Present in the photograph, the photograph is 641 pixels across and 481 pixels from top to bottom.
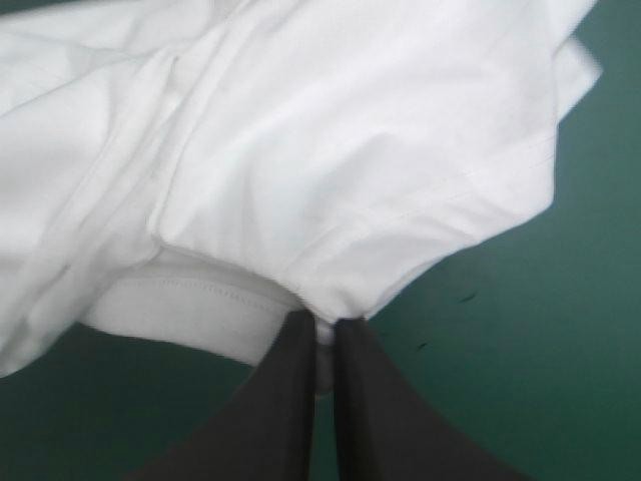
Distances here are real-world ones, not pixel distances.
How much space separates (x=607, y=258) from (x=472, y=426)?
10.4 centimetres

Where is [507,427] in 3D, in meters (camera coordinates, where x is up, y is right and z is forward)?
(-0.104, 0.093, 0.247)

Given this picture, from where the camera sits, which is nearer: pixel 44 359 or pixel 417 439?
pixel 417 439

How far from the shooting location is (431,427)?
0.073m

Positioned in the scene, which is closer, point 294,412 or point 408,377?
point 294,412

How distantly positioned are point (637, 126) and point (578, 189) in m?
0.035

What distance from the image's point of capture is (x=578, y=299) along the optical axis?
9.15 inches

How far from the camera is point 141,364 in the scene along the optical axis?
25.0 centimetres

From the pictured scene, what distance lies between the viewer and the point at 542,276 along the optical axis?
0.232 m

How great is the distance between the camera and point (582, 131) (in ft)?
0.713

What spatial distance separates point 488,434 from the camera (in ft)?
0.813

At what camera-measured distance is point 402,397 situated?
82mm

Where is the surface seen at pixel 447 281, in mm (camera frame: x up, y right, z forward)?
(-30, 61, 235)

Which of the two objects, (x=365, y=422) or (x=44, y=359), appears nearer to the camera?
(x=365, y=422)

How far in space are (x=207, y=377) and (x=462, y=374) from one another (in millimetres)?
126

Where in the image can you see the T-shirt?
(301, 170)

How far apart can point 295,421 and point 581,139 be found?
0.647ft

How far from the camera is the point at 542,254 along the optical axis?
23.0 centimetres
